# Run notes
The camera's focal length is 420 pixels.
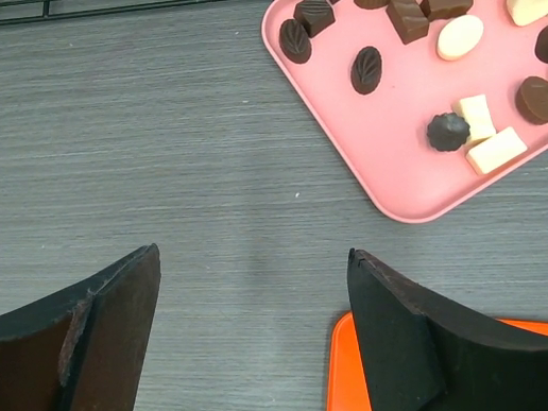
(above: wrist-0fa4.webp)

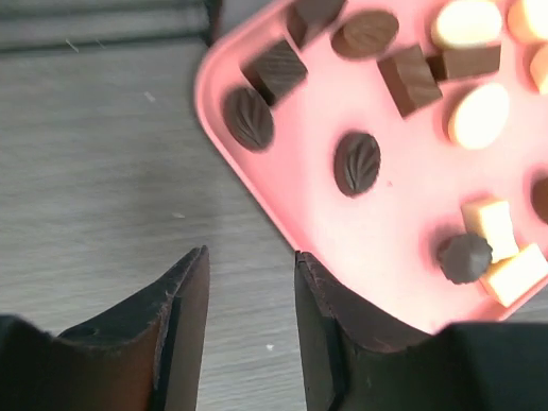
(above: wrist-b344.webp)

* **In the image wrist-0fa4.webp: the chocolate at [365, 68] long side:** 3.6 centimeters
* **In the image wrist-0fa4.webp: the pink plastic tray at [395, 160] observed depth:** 32.4 centimeters
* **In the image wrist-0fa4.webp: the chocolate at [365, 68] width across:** 2.4 centimeters
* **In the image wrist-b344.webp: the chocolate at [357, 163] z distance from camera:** 22.2 centimeters
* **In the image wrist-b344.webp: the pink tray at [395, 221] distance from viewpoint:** 24.2 centimeters
